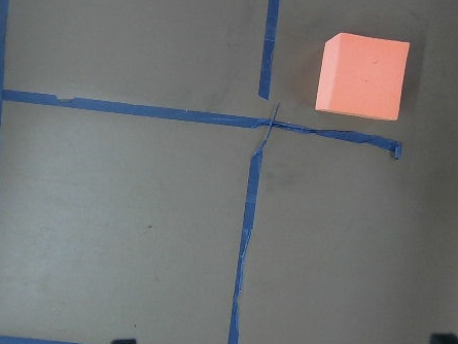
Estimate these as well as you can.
How wide is the orange block at [362, 68] from the gripper's point of view? A rough figure will do.

3 in

Along the viewing direction, how far away is the orange block at [362, 68]? A rough figure will do.

15 in

